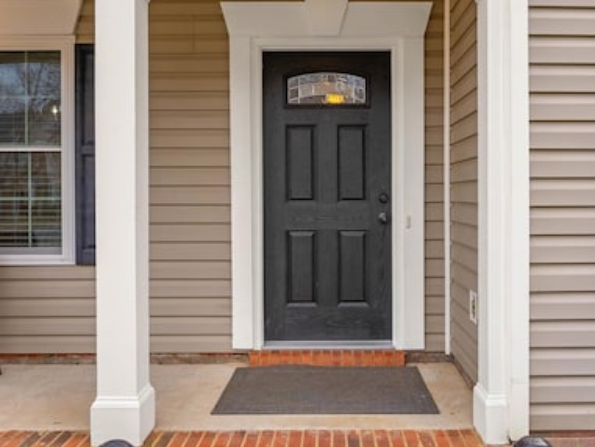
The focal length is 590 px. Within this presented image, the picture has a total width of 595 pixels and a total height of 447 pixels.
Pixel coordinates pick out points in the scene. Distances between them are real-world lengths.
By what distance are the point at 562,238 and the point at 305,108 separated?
1.78 metres

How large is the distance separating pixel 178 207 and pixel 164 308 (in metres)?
0.64

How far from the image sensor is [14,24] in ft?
12.1

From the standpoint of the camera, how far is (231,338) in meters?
3.73

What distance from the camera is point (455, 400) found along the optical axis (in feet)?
9.83

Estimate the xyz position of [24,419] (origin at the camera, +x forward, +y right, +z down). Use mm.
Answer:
(2895, -1267, 909)

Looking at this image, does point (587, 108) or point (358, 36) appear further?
point (358, 36)

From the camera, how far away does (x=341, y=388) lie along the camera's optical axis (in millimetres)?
3192

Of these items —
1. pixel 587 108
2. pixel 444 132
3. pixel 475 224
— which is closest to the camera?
pixel 587 108

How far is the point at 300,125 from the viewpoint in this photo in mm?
3693

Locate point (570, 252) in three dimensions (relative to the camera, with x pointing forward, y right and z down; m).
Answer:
(2.53, 1.20, 0.13)

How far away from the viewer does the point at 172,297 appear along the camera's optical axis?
12.3ft

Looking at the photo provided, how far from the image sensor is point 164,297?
3758 millimetres

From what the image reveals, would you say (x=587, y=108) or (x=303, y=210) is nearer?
(x=587, y=108)

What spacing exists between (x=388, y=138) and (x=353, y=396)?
1556 millimetres

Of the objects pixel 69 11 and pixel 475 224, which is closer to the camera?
pixel 475 224

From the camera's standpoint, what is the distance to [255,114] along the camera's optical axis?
3647mm

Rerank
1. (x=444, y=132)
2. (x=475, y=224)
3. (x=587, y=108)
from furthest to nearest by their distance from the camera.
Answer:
1. (x=444, y=132)
2. (x=475, y=224)
3. (x=587, y=108)

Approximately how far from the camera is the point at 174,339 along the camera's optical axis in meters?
3.76

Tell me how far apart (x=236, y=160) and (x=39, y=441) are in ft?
5.90

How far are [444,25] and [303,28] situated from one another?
2.84 ft

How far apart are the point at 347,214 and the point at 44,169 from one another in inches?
74.9

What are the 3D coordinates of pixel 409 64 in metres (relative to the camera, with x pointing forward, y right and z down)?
(3.55, 0.69, -0.97)
